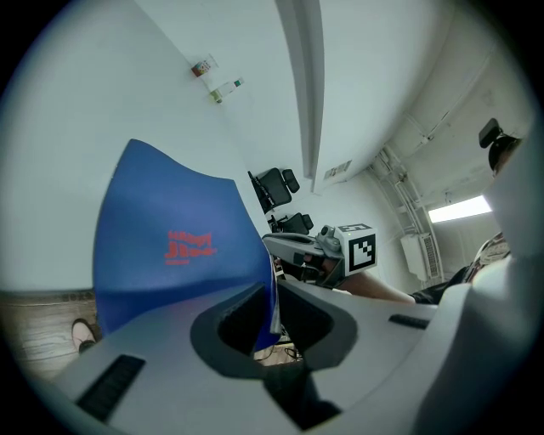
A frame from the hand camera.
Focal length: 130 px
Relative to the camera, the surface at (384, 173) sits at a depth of 217 centimeters.
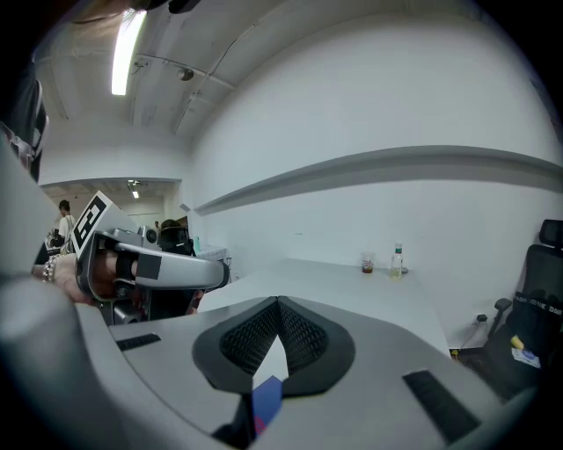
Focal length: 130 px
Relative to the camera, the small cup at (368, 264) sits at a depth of 71 centimeters.
